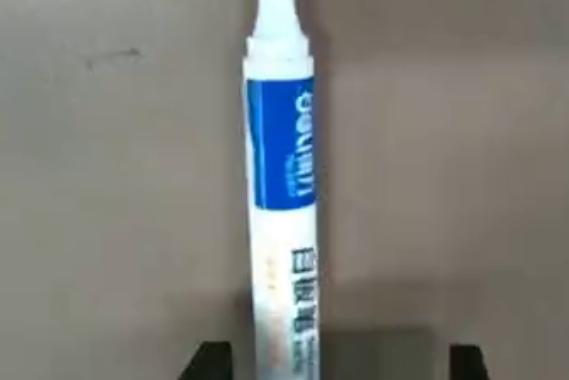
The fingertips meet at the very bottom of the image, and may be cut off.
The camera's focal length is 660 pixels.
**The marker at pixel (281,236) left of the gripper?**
yes

